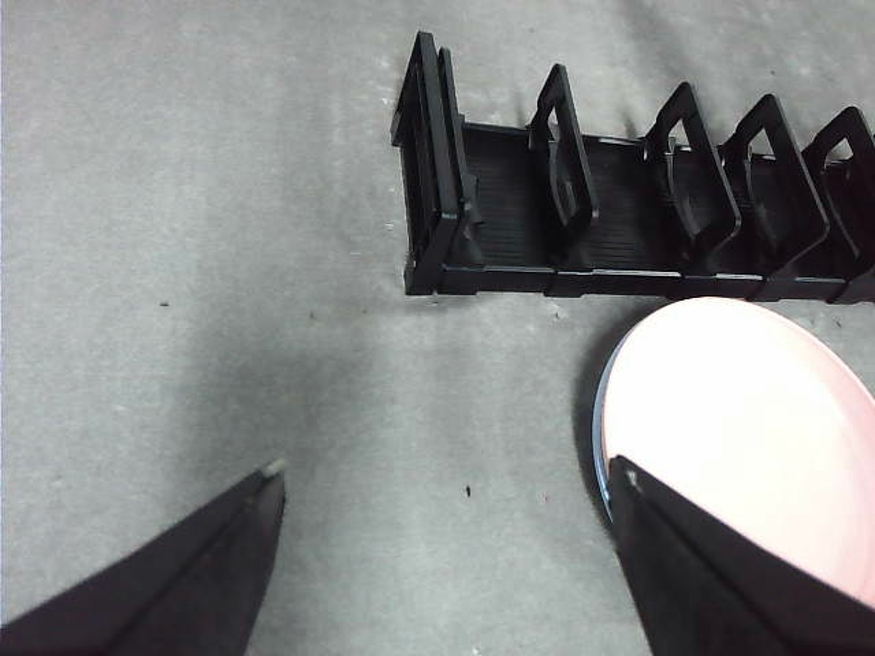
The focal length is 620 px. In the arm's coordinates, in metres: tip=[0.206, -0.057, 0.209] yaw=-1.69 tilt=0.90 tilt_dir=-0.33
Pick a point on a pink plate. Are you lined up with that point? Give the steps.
Pink plate: at (747, 424)
Where the gripper would land if lowered vertically: (347, 591)
Error right in the image ≈ 0.230 m
Error up in the image ≈ 0.097 m
Image right, in the arm's axes = (cos(yaw), sin(yaw)) = (cos(-1.69), sin(-1.69)) = (-0.119, -0.993)
Image up, in the arm's axes = (-sin(yaw), cos(yaw)) = (0.993, -0.119)
Move = error right × image right + error up × image up = 0.230 × (-0.119, -0.993) + 0.097 × (0.993, -0.119) = (0.069, -0.240) m
Target = tip + move = (0.206, -0.057) + (0.069, -0.240) = (0.275, -0.297) m
Length of the move = √(0.069² + (-0.240)²) = 0.250 m
Lined up (within 0.02 m)? 0.250 ≥ 0.02, so no
